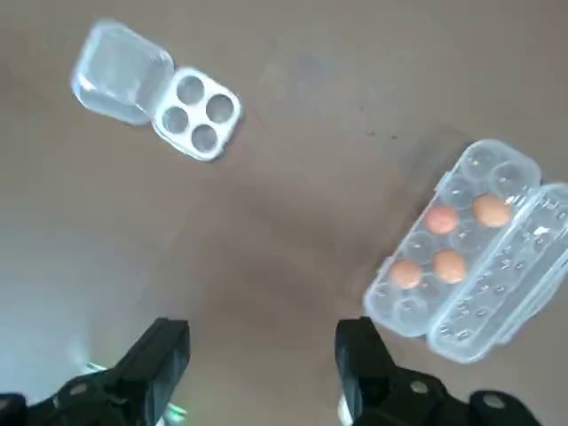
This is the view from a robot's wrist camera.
Operator: What distance is pixel [241, 180] from the camera at?
a) 0.520 meters b) 0.990 meters
Robot: a)
Operator: pixel [62, 218] further from lens than pixel [390, 78]
a) No b) Yes
Robot: b)
Operator: Say which is more distant from the camera: pixel [232, 141] or pixel [34, 375].
a) pixel [34, 375] b) pixel [232, 141]
Robot: a)
Operator: Could you estimate how far pixel [367, 13] is from the camera?
a) 0.961 meters b) 0.216 meters c) 0.455 meters d) 2.030 meters
Robot: c)
Operator: Checking: how far is pixel [390, 78] from pixel [34, 375]?
a) 0.395 meters b) 0.797 meters
Robot: b)
